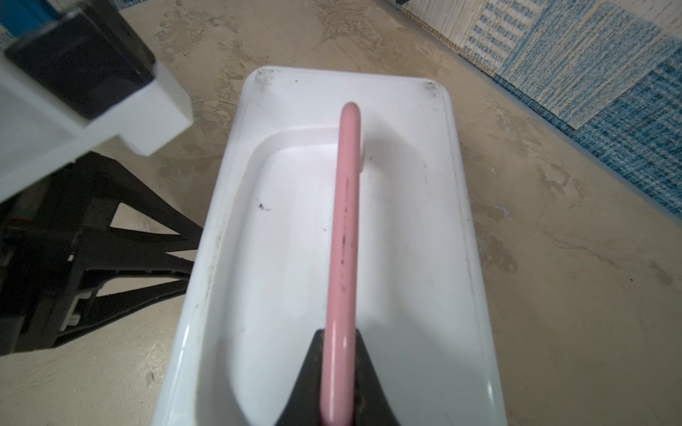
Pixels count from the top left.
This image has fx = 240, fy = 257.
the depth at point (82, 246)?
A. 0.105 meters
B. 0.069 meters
A
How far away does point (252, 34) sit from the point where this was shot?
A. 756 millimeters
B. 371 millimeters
B
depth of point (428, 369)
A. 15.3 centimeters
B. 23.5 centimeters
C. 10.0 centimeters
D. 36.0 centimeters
C
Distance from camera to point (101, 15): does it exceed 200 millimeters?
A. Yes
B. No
B
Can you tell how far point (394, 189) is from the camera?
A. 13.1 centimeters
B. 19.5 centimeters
A
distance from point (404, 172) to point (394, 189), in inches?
0.5 inches
